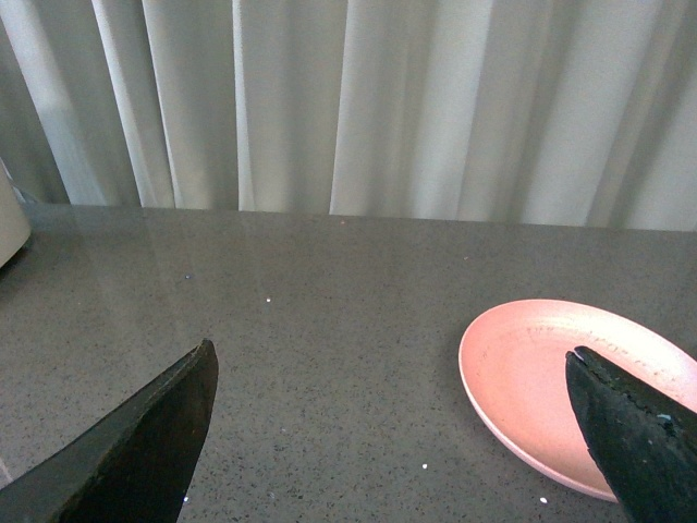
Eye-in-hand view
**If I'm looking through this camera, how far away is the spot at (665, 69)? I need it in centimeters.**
The depth is 59.6 cm.

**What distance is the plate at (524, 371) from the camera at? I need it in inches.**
Maybe 16.7 in.

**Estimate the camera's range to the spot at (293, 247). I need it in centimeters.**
Its depth is about 64.6 cm.

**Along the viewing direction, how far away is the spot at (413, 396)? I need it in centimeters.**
40.1 cm or so.

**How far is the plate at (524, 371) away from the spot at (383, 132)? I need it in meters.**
Looks like 0.405 m.

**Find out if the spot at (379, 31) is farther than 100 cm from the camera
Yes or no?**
No

